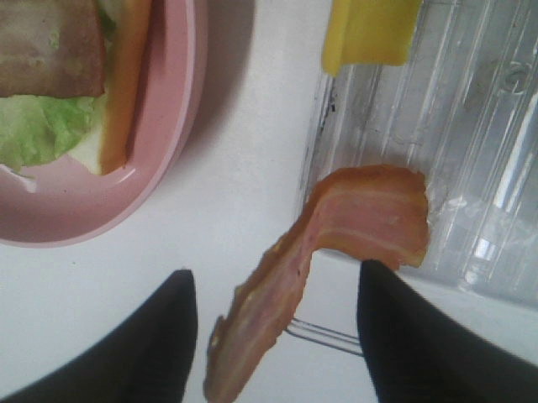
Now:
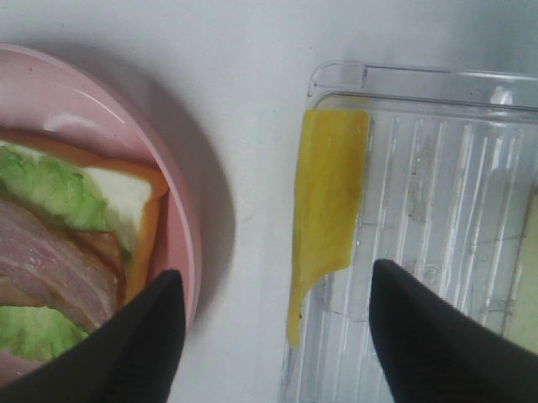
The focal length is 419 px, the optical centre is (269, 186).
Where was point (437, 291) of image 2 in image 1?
[521, 102]
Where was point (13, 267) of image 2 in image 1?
out of view
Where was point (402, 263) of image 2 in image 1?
[478, 60]
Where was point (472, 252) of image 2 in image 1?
out of view
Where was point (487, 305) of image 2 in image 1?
out of view
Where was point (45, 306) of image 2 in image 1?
[15, 95]
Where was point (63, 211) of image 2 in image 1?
out of view
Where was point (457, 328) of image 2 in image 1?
on the gripper
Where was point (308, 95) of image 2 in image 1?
out of view
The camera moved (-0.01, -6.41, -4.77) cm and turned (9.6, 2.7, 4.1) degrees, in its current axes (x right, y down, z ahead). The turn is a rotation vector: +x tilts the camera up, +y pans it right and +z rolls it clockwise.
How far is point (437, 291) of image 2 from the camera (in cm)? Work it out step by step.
Match in image 1: (521, 102)
Lens distortion: small
With the camera's turn undone = (521, 102) rotated by (-9.6, -2.7, -4.1) degrees = (486, 158)
Parallax in y = 158 - 291 = -133 px
Pixels from centre = 158 - 186 = -28 px
Depth = (focal length * move down - pixels from centre * move ahead) / parallax = (419 * (-6.41) - (-28) * (-4.77)) / (-133) = (-2685.79 - 133.56) / (-133) = -2819.35 / (-133) = 21.2 cm
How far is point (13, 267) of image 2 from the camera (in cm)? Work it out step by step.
Match in image 1: out of view, so can't triangulate
Depth: about 21.9 cm
